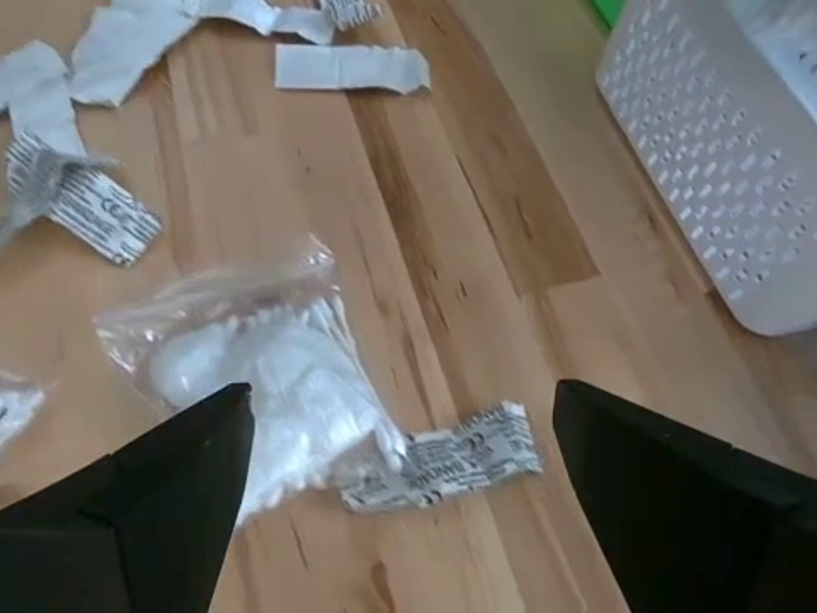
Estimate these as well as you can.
(1) Distance from the end of the fingers to the white packet at <242, 324>, please. I need it in cm.
Solution: 12.7 cm
